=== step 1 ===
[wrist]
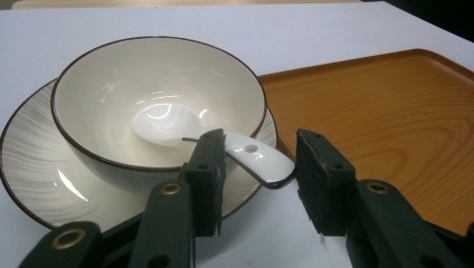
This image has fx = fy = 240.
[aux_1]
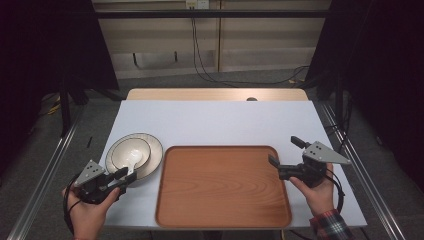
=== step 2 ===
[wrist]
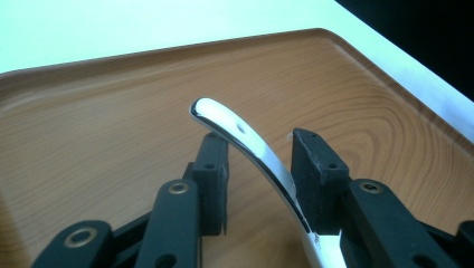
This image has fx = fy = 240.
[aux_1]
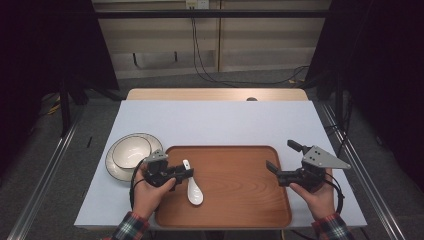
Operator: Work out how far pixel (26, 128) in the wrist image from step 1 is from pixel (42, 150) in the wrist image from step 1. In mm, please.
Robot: 16 millimetres.
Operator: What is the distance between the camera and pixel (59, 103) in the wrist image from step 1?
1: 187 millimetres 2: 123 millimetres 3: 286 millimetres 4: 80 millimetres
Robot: 2
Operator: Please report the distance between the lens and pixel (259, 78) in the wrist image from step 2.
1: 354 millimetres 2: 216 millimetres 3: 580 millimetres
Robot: 2
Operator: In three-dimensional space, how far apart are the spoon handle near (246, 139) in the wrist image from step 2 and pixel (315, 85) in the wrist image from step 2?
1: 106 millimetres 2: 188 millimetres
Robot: 2
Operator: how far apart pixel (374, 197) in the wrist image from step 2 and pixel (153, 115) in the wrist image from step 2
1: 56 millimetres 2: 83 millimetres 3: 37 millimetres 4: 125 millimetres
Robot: 4
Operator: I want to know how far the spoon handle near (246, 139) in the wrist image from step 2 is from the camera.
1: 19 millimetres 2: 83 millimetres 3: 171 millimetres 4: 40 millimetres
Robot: 2
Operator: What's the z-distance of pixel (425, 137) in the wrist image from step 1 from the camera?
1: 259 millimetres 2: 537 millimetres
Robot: 1
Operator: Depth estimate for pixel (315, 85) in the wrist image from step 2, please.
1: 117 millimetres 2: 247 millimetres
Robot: 2
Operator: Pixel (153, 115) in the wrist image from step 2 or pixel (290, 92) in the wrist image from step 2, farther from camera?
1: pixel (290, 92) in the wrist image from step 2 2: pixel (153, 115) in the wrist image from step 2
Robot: 1
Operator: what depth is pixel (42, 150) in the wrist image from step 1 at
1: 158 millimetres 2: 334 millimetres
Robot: 1
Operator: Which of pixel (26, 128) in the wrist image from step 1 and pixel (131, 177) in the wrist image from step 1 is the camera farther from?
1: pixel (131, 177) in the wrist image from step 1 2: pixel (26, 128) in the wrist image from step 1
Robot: 2
